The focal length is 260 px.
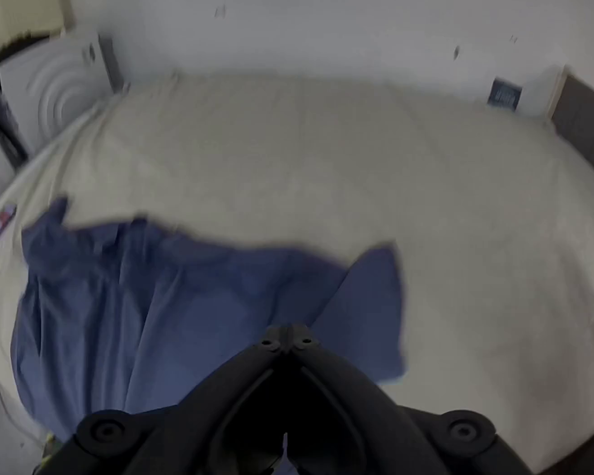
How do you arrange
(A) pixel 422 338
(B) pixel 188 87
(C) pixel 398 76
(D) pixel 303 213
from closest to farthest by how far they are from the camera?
(A) pixel 422 338, (D) pixel 303 213, (B) pixel 188 87, (C) pixel 398 76

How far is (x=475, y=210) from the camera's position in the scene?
1.027ft

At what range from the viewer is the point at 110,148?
1.211ft

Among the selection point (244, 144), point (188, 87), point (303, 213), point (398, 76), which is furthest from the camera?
point (398, 76)

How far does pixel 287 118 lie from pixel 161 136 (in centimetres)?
22.6

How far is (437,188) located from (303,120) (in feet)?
0.801

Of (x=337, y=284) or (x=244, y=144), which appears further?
(x=244, y=144)

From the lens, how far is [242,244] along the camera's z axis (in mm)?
278

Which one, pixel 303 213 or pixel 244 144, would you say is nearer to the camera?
pixel 303 213

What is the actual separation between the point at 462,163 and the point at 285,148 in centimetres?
29.9

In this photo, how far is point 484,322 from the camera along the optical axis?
9.05 inches

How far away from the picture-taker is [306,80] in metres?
0.518

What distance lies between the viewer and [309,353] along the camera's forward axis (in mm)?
86

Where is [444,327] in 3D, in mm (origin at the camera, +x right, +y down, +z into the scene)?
(153, 95, 231)

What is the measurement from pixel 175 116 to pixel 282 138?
230 millimetres

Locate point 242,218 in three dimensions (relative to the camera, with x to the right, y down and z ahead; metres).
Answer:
(-0.064, -0.022, 0.297)

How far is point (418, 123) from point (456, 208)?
0.214 metres

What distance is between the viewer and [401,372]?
0.692 ft

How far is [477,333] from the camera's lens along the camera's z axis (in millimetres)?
224

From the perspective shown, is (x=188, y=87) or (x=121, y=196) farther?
(x=188, y=87)

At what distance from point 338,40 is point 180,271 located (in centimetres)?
102.5

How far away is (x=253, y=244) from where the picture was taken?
0.914 feet

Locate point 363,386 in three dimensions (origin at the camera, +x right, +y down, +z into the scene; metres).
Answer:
(0.020, 0.044, 0.067)
